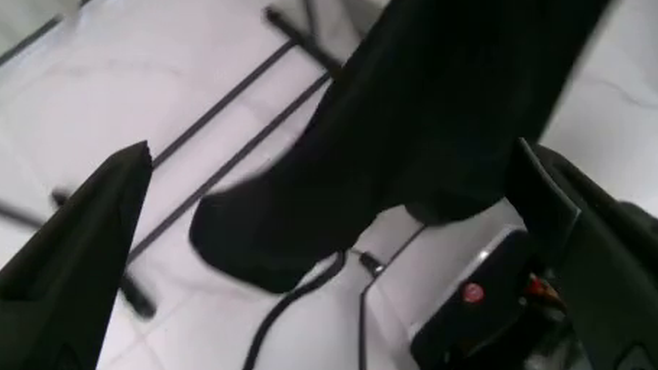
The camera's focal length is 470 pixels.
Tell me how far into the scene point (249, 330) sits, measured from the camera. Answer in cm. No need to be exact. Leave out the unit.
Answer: 98
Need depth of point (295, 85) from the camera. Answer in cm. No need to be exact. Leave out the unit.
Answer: 118
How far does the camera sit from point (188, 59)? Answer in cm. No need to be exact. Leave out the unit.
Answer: 123
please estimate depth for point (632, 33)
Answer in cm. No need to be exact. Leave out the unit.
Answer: 116
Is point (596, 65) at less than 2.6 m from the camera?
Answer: Yes.
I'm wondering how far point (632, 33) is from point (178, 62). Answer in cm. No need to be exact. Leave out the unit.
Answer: 113
